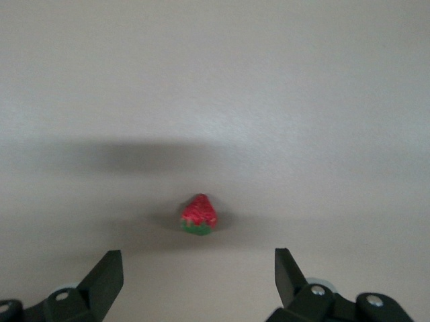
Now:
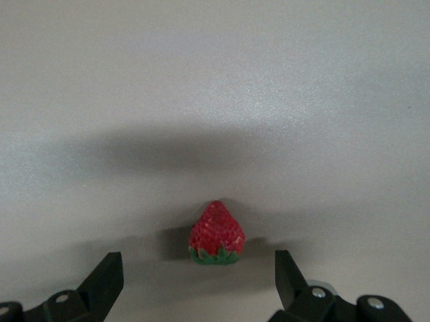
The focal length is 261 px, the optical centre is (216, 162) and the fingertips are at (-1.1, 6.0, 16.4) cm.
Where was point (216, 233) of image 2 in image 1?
[200, 213]
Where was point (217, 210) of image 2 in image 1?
[203, 199]
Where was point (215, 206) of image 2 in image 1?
[202, 197]
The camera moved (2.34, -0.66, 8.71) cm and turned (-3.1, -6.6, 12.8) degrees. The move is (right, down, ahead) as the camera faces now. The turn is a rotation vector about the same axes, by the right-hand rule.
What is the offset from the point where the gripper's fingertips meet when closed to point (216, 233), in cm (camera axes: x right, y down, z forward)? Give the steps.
Match in image 1: (200, 213)
Lens distortion: small
With the camera's turn undone = (200, 213) rotated by (3.1, 6.6, -12.8) degrees = (240, 198)
Disparity in y = 198 − 233 = -35 px
Pixels from centre = 198 − 162 = 36 px
Depth = (focal length × move down − pixels from centre × move ahead) / disparity = (261 × (-0.66) − 36 × 8.71) / (-35) = (-172.26 − 313.56) / (-35) = -485.82 / (-35) = 13.9 cm
Right of the camera = (x − centre x) × depth / focal length = (216 − 216) × 13.9 / 261 = 0.0 cm
Down from the camera = (y − centre y) × depth / focal length = (233 − 162) × 13.9 / 261 = 3.8 cm
From the fingertips = (right, down, depth) − fingertips = (0.0, 3.8, 13.9) − (-1.1, 6.0, 16.4) = (1.1, -2.2, -2.5) cm
Between the fingers? no
